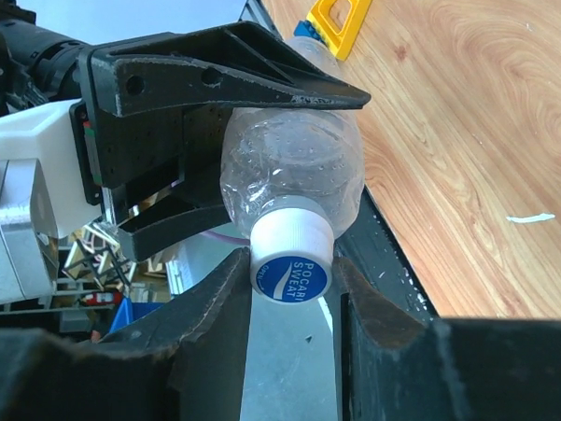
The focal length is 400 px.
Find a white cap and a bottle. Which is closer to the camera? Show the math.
White cap: pixel (291, 236), depth ≈ 13.3 cm
Bottle: pixel (291, 181), depth ≈ 16.0 cm
Depths: 13.3 < 16.0
Closer to the camera: white cap
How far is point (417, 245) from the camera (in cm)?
36.7
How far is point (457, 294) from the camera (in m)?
0.331
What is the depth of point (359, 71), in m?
0.447
